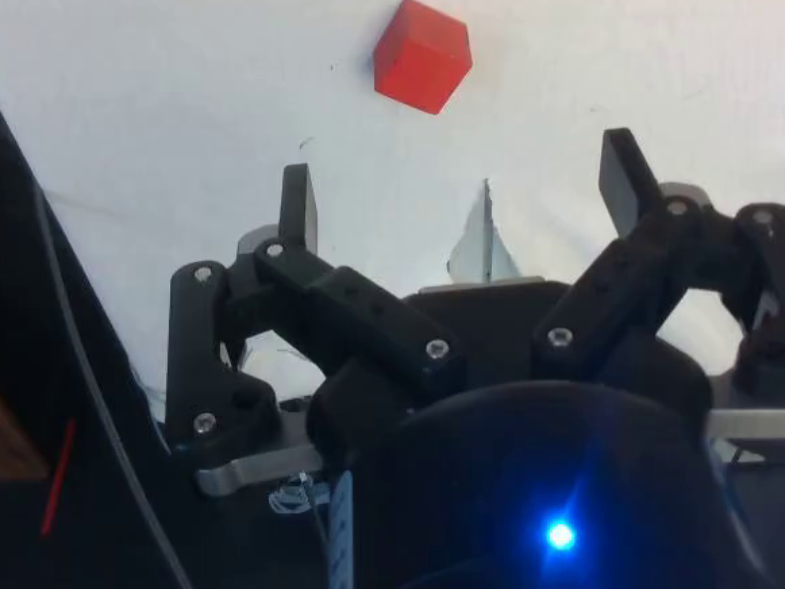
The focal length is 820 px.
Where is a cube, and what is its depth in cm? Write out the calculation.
Position in the image: (422, 56)
Endpoints: (400, 102), (444, 14)
Apparent size = √((444 - 400)² + (102 - 14)²) = 98 px
Actual size ≈ 6.6 cm
Depth = focal length · actual size / apparent size = 820 · 6.6 / 98 = 55.2 cm
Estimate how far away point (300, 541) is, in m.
1.123
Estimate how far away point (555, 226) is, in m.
0.724
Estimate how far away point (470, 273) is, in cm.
76.5
